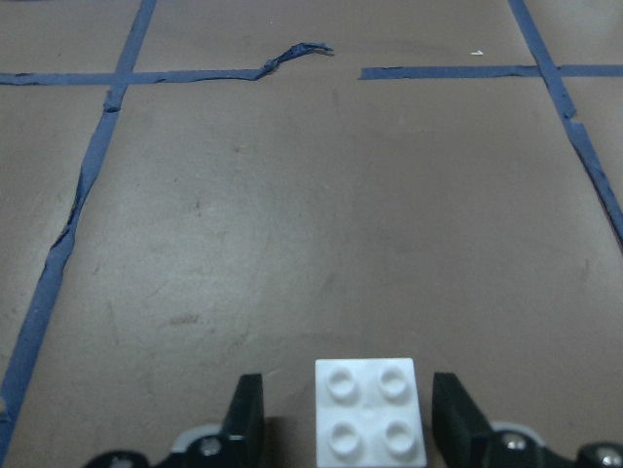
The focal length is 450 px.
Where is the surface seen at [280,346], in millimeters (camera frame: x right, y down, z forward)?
(-12, 42, 171)

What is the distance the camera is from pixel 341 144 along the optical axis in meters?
0.227

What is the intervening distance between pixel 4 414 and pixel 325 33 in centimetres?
25.1

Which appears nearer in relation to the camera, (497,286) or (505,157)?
(497,286)

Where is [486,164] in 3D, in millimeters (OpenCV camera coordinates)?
(83, -34, 219)

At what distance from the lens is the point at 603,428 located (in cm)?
15.3

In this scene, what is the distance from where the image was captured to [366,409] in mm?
138

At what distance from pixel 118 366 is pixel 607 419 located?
17.5 centimetres

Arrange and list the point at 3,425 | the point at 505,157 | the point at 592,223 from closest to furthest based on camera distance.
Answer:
the point at 3,425 < the point at 592,223 < the point at 505,157

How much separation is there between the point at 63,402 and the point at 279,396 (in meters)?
0.077

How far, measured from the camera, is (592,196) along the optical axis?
0.207m

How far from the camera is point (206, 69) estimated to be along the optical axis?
262 mm

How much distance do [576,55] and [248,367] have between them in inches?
9.99

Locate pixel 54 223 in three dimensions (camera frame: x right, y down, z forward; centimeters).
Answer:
(-11.7, -0.5, 20.4)

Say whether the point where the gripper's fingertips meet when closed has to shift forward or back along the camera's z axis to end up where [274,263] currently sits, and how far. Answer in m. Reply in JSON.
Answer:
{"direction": "forward", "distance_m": 0.031}

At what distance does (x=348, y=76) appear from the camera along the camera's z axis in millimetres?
256

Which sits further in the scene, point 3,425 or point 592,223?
point 592,223

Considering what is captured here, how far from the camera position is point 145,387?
6.44 inches

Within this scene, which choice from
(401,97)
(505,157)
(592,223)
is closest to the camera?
(592,223)

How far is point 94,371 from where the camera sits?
0.548ft

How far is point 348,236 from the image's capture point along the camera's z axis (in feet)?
0.648

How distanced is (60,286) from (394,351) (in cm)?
13.8

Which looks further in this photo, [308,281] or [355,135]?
[355,135]

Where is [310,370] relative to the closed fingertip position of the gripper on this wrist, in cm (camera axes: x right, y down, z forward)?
(-1.3, -0.7, 0.6)

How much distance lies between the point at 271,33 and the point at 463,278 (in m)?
0.192

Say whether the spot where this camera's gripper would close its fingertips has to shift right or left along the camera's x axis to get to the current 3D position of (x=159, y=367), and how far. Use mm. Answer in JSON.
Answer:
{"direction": "left", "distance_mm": 69}

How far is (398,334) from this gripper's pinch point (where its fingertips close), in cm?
3.1
